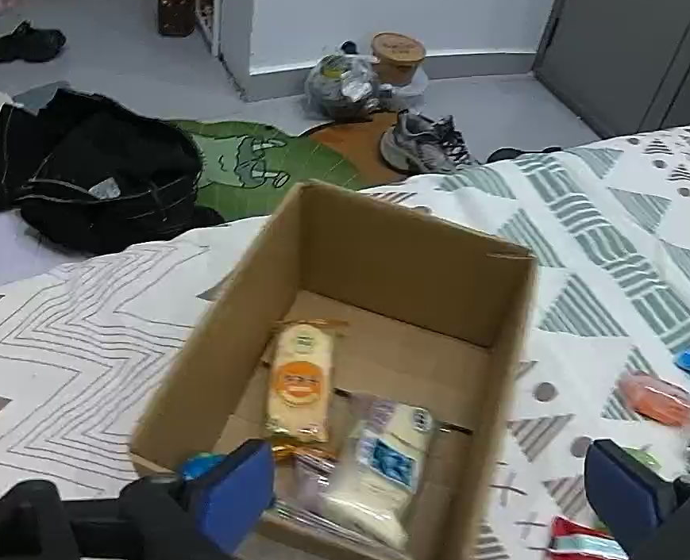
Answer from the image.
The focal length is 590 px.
Question: Does the gap between the lens and the spot at pixel (432, 100) exceed 85 centimetres? True or false?
Answer: True.

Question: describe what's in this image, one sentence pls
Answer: An open cardboard box with a couple of packaged items inside sits on a patterned bedspread between dark gripper fingers with blue pads, with shoes, a black bag or garment and a green mat on the floor behind.

Question: In three-dimensional space, how far apart are the patterned bedspread seen at (636, 224) and the open brown cardboard box seen at (358, 350)? Report lengths in centimeters.
Answer: 31.2

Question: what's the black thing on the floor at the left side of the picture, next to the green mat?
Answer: It's a crumpled black fabric item, maybe a bag or some clothing.

Question: Find out if the open brown cardboard box seen at (358, 350) is farther than 27 centimetres from the camera
True or false?
Answer: True.

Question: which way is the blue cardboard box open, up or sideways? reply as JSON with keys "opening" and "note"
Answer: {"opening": "up", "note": "the cardboard box is brown, not blue"}

